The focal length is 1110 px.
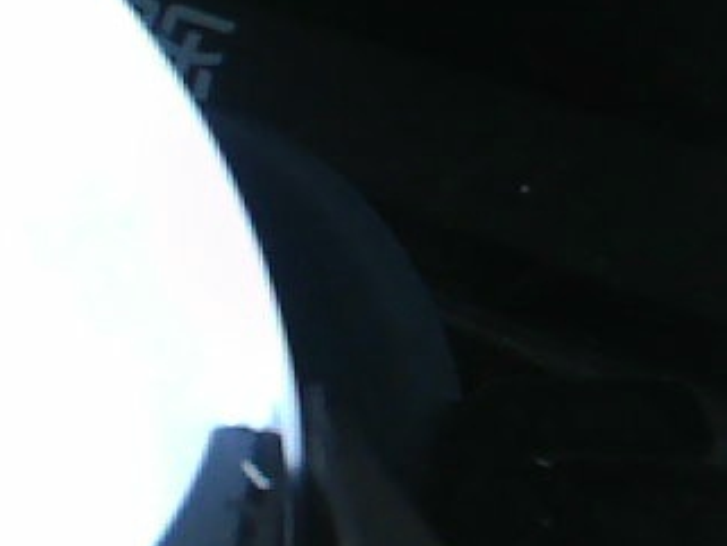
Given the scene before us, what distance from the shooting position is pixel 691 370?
0.552 feet

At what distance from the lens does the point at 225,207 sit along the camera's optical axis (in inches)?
4.53

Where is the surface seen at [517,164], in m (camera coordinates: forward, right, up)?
(0.177, 0.024, 0.017)

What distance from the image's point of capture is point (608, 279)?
0.565ft

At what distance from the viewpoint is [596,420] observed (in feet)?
0.55

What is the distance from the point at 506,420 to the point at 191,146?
0.07 meters

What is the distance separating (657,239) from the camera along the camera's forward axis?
0.17 m

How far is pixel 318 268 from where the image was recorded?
0.561 ft

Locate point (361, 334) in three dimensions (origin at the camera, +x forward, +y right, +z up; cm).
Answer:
(16.9, 0.0, -0.9)

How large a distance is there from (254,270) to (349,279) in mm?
58

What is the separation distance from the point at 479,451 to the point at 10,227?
7.7 centimetres

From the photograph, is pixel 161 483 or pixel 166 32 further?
pixel 166 32

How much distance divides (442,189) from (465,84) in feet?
0.06

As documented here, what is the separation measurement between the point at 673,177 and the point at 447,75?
0.04 metres

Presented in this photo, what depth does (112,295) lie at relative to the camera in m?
0.13

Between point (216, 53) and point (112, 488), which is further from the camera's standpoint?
point (216, 53)

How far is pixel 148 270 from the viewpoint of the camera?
0.12 meters

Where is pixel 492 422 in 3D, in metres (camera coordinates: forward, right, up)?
(0.169, 0.019, -0.022)

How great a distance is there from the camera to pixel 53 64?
0.395 feet

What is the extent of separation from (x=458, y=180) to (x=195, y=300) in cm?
6.8

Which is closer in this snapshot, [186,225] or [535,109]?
[186,225]
